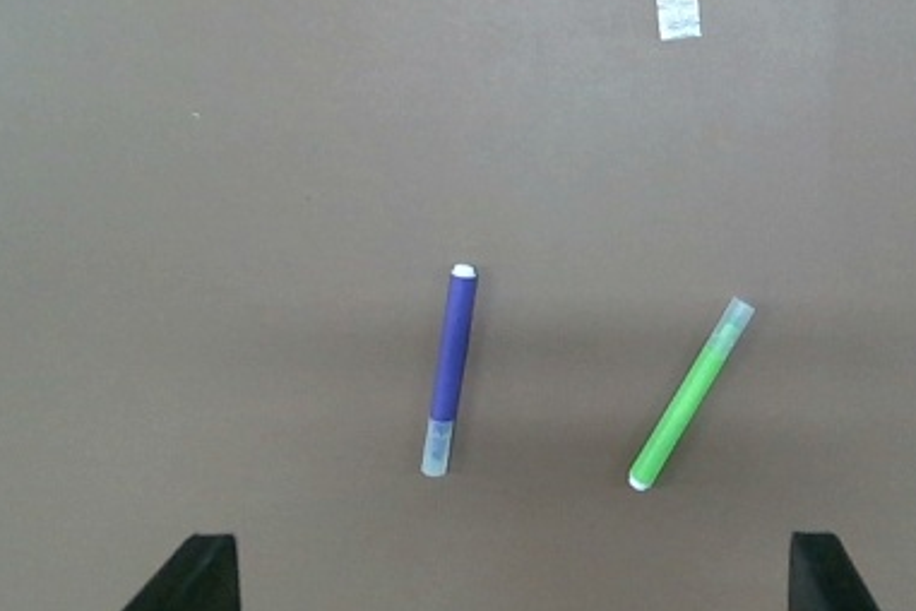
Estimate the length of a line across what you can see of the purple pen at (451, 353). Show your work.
True span ≈ 13.5 cm
Opposite edges: (432, 476), (466, 264)
Span in pixels = √((466 - 432)² + (476 - 264)²) = 215 px
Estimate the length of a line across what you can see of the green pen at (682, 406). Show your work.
True span ≈ 12.9 cm
Opposite edges: (635, 486), (744, 302)
Span in pixels = √((744 - 635)² + (486 - 302)²) = 214 px
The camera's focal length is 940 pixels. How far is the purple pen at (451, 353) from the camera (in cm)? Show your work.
Depth = focal length × true span / span in pixels = 940 × 13.5 / 215 = 59.0 cm
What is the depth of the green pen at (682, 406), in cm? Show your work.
Depth = focal length × true span / span in pixels = 940 × 12.9 / 214 = 56.7 cm
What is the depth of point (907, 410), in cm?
56.0
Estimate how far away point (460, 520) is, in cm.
58.3
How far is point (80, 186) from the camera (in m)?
0.582
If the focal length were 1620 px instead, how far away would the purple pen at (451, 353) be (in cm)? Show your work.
Depth = focal length × true span / span in pixels = 1620 × 13.5 / 215 = 101.7 cm
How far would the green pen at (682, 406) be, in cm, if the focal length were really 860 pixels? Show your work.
Depth = focal length × true span / span in pixels = 860 × 12.9 / 214 = 51.8 cm
